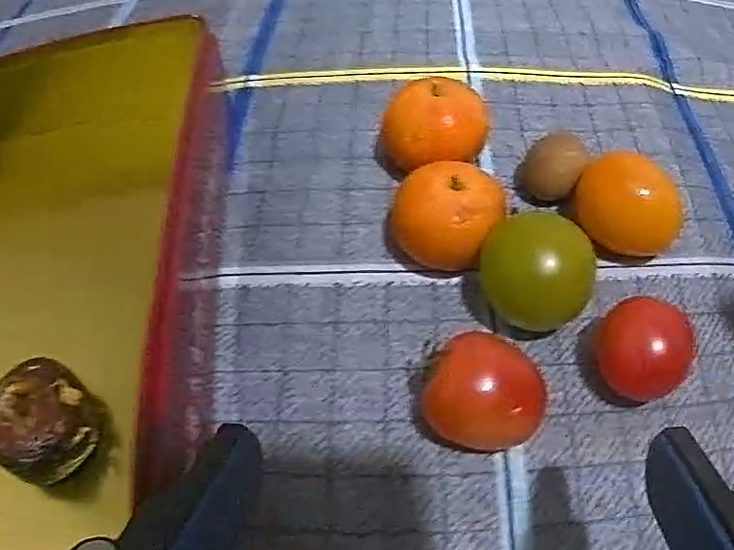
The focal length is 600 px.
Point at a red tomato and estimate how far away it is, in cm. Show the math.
Location: (485, 395)
Endpoints: (425, 377), (545, 407)
Span in the image = sqrt((545 - 425)^2 + (407 - 377)^2) = 124 px
Actual span: about 3.3 cm
Depth = focal length * actual span / span in the image = 600 * 3.3 / 124 = 16.0 cm
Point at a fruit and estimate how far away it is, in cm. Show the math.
Location: (447, 207)
Endpoints: (413, 261), (473, 166)
Span in the image = sqrt((473 - 413)^2 + (261 - 166)^2) = 112 px
Actual span: about 3.6 cm
Depth = focal length * actual span / span in the image = 600 * 3.6 / 112 = 19.3 cm
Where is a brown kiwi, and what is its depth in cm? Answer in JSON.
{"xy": [549, 172], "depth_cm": 21.1}
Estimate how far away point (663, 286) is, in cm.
20.3
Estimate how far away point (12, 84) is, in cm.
20.8
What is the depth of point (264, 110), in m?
0.25
